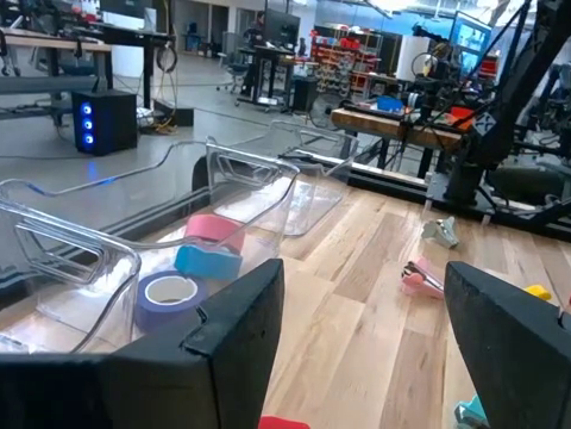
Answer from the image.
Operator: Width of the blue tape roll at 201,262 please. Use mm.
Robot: Approximately 27 mm.
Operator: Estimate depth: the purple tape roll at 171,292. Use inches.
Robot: Approximately 13.2 in.
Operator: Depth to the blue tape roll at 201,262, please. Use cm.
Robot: Approximately 36.3 cm.
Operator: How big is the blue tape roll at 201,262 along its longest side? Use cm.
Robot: Approximately 6.1 cm.
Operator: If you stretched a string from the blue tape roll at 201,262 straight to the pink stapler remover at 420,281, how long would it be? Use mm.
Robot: Approximately 250 mm.
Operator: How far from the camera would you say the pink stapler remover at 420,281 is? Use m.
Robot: Approximately 0.460 m.
